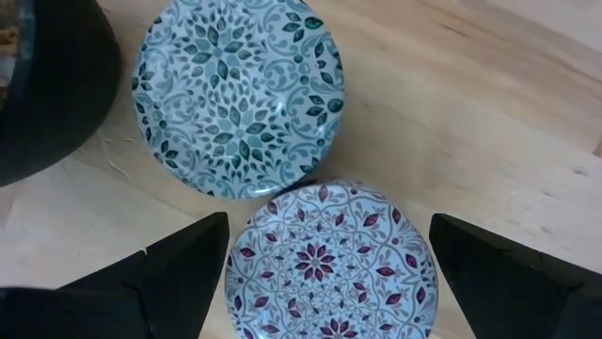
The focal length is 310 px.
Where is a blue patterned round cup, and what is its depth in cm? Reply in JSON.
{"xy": [237, 81], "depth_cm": 8.4}
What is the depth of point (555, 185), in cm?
11.0
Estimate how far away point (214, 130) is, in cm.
8.5
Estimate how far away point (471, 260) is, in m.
0.09
